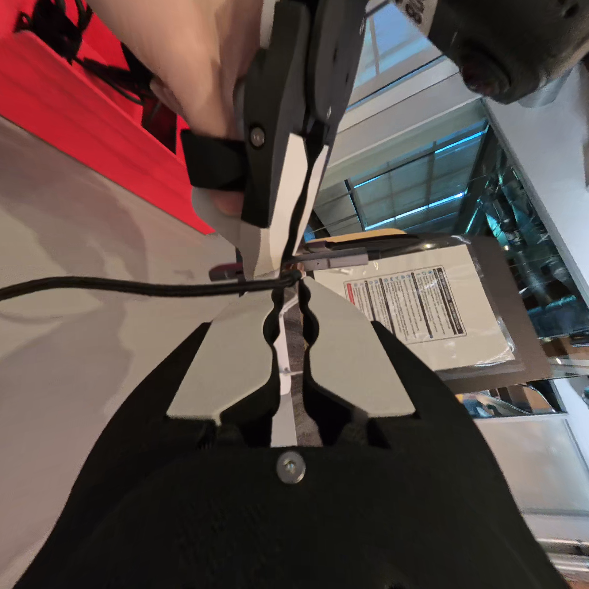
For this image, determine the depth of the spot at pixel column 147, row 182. about 313 mm
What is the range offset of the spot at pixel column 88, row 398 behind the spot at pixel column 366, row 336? about 145 mm
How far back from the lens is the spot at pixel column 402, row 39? about 2431 mm
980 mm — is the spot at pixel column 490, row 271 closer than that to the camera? yes
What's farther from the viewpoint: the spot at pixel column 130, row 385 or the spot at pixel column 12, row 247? the spot at pixel column 130, row 385
